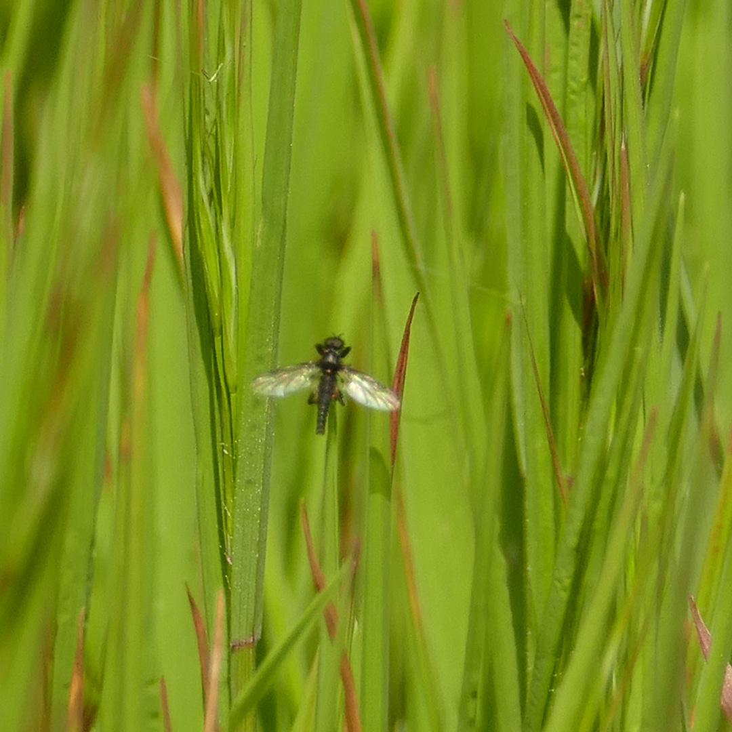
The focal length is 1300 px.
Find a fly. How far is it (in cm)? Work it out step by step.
Pixel: (327, 383)
Endpoints: (257, 377), (398, 397)
Apparent size = sqrt((398 - 257)^2 + (397 - 377)^2) = 142 px
Physical size: about 1.3 cm
Depth = focal length * physical size / apparent size = 1300 * 1.3 / 142 = 11.9 cm
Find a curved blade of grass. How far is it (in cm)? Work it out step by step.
Pixel: (569, 170)
Endpoints: (505, 20), (600, 308)
Apparent size = sqrt((600 - 505)^2 + (308 - 20)^2) = 303 px
Physical size: about 2.6 cm
Depth = focal length * physical size / apparent size = 1300 * 2.6 / 303 = 11.2 cm
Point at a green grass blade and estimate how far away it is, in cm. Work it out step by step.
Pixel: (281, 653)
Endpoints: (228, 728), (348, 564)
Apparent size = sqrt((348 - 228)^2 + (728 - 564)^2) = 203 px
Physical size: about 1.4 cm
Depth = focal length * physical size / apparent size = 1300 * 1.4 / 203 = 9.0 cm
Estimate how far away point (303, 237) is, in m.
0.123
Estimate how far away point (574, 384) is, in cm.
11.5
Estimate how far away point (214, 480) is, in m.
0.099
